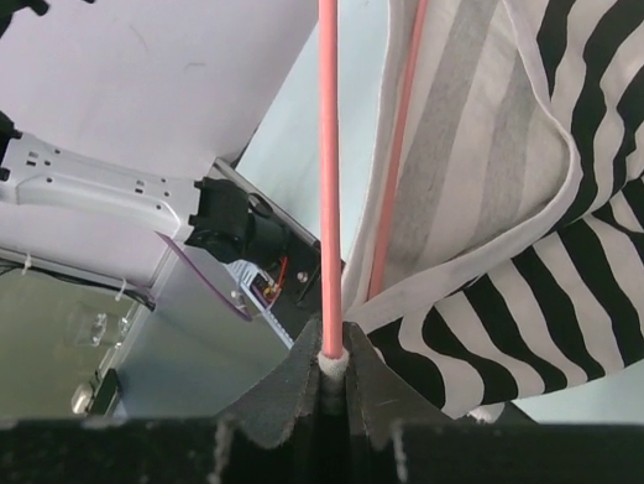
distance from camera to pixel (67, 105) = 764 mm
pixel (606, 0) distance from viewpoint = 282 mm
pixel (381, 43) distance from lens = 678 mm
